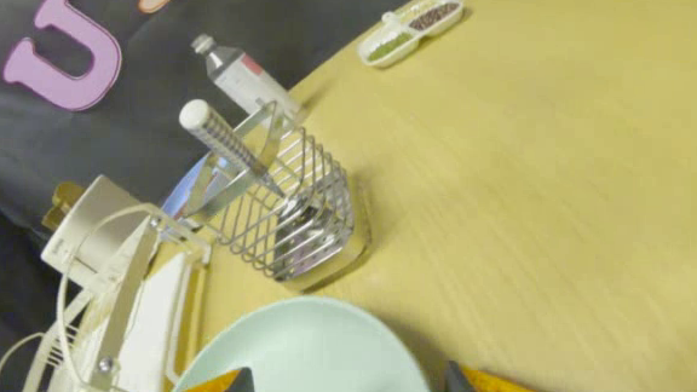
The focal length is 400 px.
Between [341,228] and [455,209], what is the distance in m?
0.072

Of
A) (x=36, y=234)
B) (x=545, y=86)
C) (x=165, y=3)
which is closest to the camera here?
(x=545, y=86)

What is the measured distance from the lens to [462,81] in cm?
33.2

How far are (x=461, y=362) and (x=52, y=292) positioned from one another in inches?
41.29

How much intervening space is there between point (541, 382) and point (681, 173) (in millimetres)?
135

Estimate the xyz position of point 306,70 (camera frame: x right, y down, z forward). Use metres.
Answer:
(-0.089, -0.310, 0.813)

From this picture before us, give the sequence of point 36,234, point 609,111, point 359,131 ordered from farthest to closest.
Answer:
point 36,234 → point 359,131 → point 609,111

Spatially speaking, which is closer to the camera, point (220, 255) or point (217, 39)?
point (220, 255)

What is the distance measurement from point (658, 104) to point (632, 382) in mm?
184

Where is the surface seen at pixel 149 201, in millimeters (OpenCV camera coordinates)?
(-526, 9, 958)

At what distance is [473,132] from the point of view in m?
0.272

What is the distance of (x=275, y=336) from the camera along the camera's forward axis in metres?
0.225

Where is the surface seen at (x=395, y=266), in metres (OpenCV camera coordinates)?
(0.027, 0.047, 0.224)

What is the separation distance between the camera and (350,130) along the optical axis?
0.396 m

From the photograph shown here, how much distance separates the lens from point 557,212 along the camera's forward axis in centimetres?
18.2

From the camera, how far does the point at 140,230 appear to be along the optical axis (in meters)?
0.381

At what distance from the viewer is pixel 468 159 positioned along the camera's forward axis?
25.4cm

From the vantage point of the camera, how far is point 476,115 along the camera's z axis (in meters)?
0.284

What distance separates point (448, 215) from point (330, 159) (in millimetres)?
109

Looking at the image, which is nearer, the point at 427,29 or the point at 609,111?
the point at 609,111

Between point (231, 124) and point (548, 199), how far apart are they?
80.7 cm

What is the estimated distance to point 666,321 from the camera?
0.359 feet
